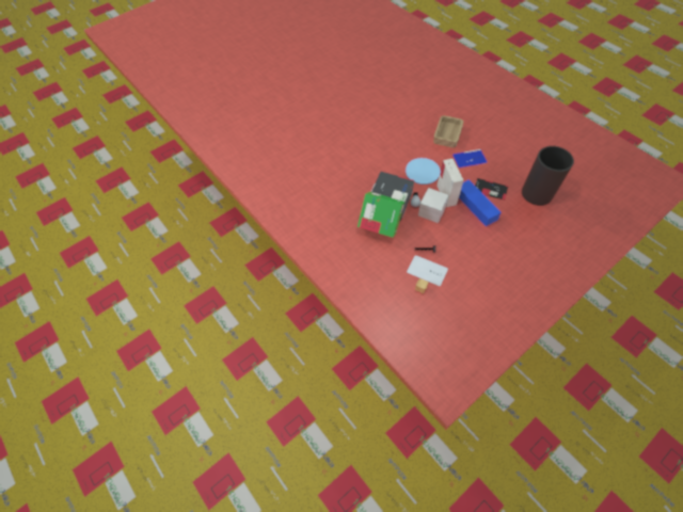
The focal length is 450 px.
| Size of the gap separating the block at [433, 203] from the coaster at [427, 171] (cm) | 6 |
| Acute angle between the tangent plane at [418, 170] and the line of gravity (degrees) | 90 |
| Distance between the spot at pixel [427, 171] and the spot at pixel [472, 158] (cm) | 14 |
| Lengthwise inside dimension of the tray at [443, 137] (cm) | 9 |
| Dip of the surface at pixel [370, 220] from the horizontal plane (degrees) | 49 |
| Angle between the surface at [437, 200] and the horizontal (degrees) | 0 |
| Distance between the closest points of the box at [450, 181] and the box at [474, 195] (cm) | 1 |
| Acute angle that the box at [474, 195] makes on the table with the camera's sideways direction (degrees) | 60 |
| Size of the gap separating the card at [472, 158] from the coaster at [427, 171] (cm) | 5 |
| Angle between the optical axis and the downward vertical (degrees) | 32 |
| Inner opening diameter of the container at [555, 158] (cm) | 8 |
